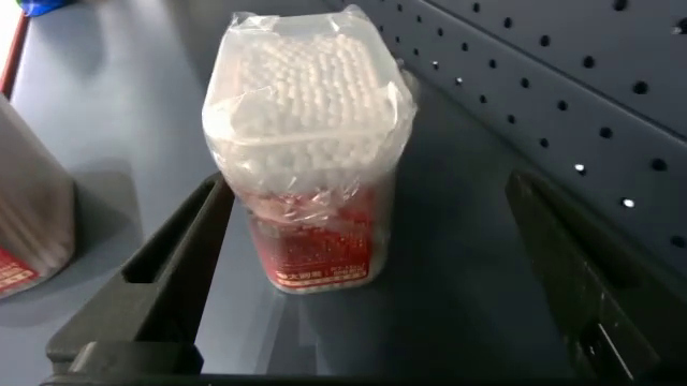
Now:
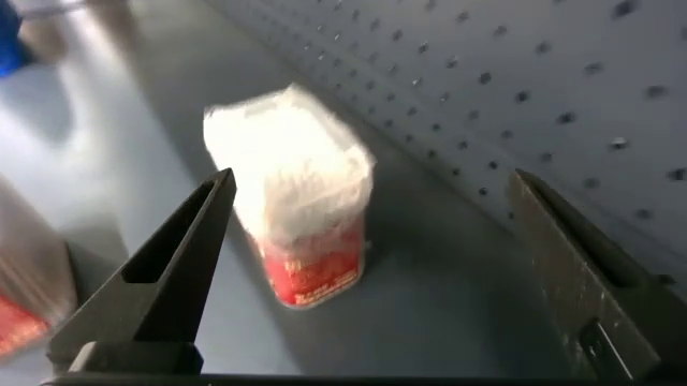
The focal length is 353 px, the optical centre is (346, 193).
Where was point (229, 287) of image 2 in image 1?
[248, 256]
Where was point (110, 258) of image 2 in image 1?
[117, 204]
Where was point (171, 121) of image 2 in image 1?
[205, 66]
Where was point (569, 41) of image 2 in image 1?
out of view
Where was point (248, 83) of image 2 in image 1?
hidden
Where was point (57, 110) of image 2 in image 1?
[90, 49]
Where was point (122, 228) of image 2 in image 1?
[136, 176]
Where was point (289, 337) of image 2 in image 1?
[315, 326]
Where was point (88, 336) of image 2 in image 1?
on the gripper
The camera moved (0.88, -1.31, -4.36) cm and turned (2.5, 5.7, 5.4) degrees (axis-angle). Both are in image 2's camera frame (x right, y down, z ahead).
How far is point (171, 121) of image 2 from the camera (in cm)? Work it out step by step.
Same point in image 1: (205, 66)
Lens distortion: small
Corrected for the turn = (205, 66) rotated by (-2.5, -5.7, -5.4) degrees = (154, 93)
Parallax in y = 93 - 121 = -28 px
Pixels from centre = 93 - 193 = -100 px
Depth = (focal length × move down - pixels from centre × move ahead) / parallax = (353 × (-1.31) - (-100) × (-4.36)) / (-28) = (-462.43 - 436) / (-28) = -898.43 / (-28) = 32.1 cm
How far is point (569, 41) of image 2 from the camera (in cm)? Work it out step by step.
Same point in image 1: out of view, so can't triangulate
Depth ≈ 15.2 cm
